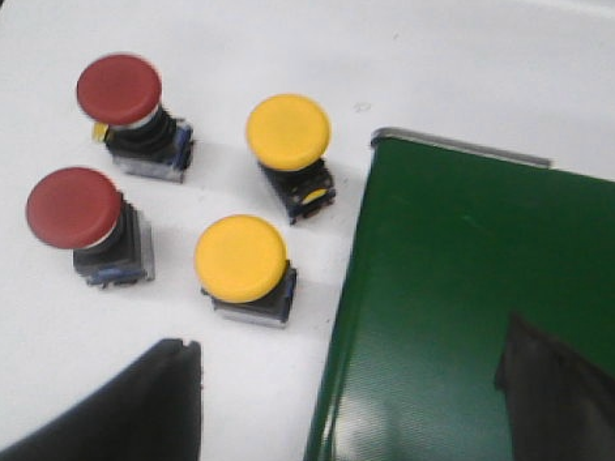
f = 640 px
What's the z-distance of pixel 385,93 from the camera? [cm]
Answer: About 37.7 cm
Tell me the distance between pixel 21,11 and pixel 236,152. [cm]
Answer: About 16.9 cm
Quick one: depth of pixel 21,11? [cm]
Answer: About 41.1 cm
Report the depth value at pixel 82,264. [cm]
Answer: About 31.0 cm
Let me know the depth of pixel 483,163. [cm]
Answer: About 28.4 cm
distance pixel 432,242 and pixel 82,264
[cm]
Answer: About 16.4 cm
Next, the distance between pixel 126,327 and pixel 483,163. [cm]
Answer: About 19.8 cm
